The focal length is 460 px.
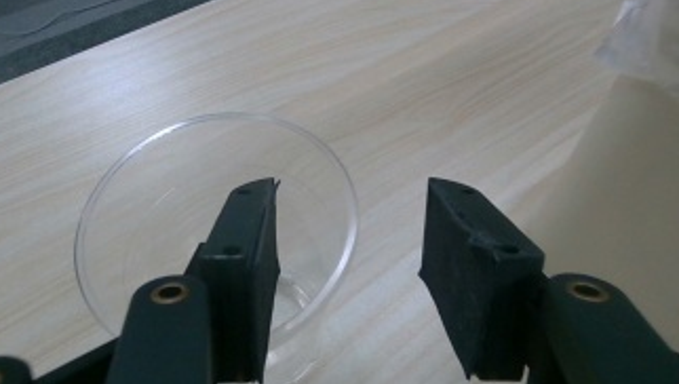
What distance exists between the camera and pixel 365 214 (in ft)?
0.74

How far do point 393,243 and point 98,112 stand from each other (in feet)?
0.61

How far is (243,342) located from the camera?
0.254 ft

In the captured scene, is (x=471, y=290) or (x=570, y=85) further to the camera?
(x=570, y=85)

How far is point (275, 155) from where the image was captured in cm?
24.4

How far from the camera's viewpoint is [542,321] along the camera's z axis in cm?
7.1

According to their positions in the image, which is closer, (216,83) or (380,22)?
(216,83)

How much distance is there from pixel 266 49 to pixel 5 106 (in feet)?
0.53

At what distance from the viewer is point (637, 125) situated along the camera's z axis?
136 mm

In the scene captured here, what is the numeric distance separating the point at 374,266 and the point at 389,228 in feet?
0.07

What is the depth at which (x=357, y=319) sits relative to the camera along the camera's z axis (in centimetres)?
19.6

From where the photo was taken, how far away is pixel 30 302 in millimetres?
197

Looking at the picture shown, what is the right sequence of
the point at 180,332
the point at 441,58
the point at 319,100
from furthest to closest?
the point at 441,58 > the point at 319,100 > the point at 180,332

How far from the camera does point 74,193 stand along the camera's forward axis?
22.9 centimetres

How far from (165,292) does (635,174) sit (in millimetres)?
139

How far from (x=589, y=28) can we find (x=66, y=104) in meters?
0.33

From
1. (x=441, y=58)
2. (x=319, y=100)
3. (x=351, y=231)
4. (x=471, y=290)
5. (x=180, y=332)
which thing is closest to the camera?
(x=180, y=332)

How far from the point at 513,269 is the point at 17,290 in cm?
21.6

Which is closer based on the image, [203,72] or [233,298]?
[233,298]

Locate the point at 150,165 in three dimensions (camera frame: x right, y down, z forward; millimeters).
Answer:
(-101, -14, 239)

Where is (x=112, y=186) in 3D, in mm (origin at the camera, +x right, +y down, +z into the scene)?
(-117, -3, 231)

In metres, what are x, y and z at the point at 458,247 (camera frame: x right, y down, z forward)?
(0.022, 0.011, 0.088)

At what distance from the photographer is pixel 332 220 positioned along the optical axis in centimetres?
22.2
